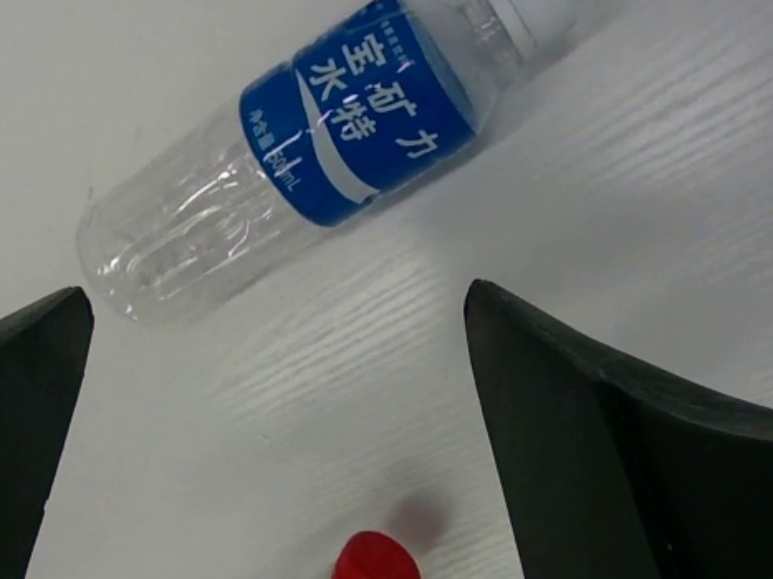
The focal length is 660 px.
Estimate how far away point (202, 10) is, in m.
0.317
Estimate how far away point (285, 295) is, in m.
0.296
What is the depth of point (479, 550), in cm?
25.7
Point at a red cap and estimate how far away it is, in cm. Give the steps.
Location: (374, 576)
Opposite edges: (333, 570), (417, 570)
Span in pixels = 417 − 333 = 84 px
Real span ≈ 3.2 cm
Distance from the camera = focal length × real span ÷ span in pixels = 660 × 3.2 ÷ 84 = 25.1 cm
